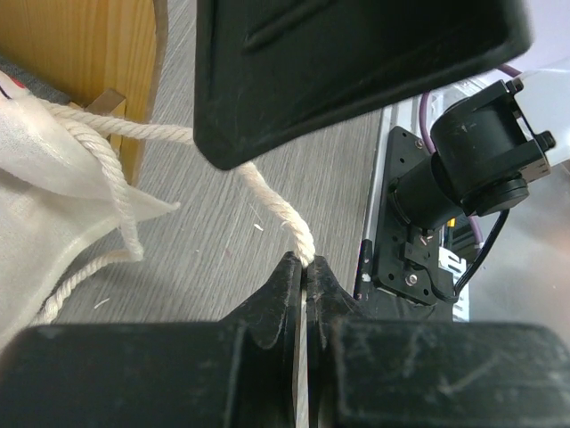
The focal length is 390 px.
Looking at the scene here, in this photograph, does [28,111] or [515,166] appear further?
[515,166]

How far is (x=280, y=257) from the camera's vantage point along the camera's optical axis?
312mm

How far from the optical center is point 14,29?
0.633 ft

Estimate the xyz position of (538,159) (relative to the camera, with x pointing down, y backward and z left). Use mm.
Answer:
(-38, -251, -173)

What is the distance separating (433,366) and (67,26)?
0.206 m

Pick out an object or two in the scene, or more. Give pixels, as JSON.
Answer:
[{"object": "cord", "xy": [283, 214]}]

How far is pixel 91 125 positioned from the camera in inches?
5.65

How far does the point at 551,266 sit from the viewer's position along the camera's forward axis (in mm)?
471

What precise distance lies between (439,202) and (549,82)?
12.4 centimetres

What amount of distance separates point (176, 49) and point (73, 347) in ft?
1.219

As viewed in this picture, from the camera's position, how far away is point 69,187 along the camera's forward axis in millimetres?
150

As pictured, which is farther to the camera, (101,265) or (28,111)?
(101,265)

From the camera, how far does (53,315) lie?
22.9cm

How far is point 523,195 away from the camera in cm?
27.5

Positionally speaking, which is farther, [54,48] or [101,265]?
[101,265]

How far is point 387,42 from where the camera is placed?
0.073m

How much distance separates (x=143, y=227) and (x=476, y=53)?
253 millimetres

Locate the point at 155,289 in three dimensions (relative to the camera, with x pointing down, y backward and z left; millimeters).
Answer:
(50, -262, 86)
